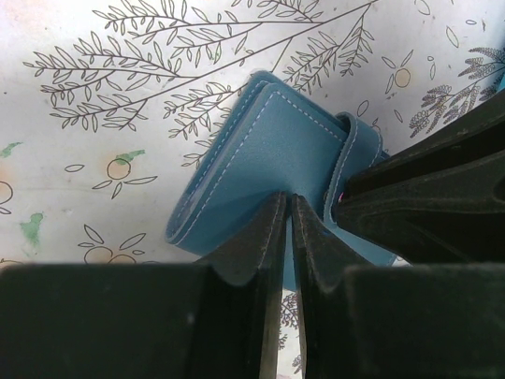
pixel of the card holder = (x=270, y=150)
